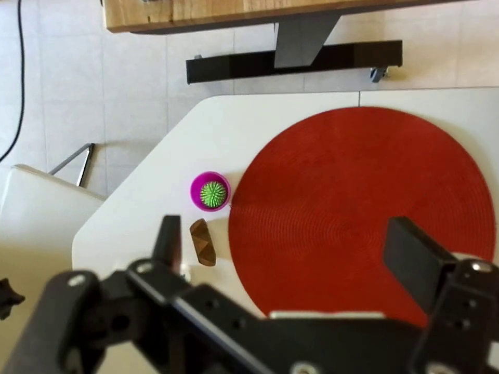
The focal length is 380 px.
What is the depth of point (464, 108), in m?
0.520
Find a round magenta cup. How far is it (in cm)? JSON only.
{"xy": [196, 193], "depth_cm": 55.3}
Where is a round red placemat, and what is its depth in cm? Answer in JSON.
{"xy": [363, 197], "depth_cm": 55.2}
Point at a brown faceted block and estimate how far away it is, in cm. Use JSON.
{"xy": [204, 242], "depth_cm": 57.2}
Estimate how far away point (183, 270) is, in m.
0.602
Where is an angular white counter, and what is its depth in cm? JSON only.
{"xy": [160, 197], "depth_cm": 59.6}
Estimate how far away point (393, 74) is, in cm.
122.5
